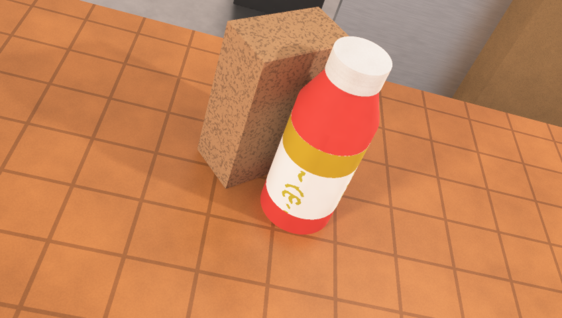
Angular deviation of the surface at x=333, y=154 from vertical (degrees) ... 2
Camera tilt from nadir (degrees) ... 46
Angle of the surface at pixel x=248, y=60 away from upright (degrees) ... 0
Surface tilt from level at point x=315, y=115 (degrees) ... 67
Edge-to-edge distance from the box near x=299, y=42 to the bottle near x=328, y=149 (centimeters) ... 0.5
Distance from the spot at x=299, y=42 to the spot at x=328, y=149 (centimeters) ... 5.9
